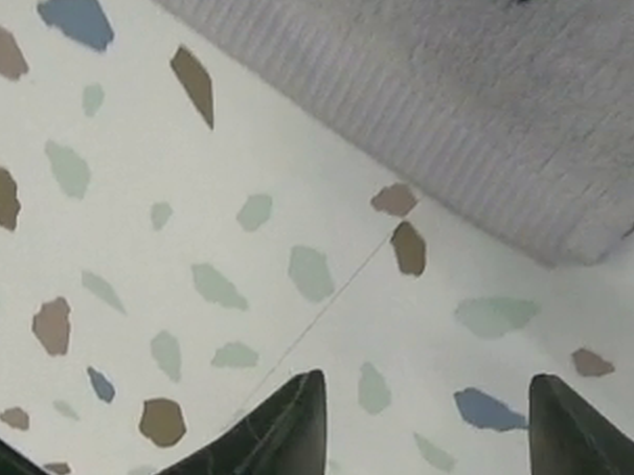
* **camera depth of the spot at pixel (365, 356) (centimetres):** 21.0
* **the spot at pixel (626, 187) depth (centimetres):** 16.9
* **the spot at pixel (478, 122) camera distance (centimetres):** 17.5
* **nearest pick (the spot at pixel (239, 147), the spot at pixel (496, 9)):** spot at pixel (496, 9)
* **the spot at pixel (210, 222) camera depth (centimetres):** 21.0
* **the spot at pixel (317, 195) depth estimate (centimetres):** 19.6
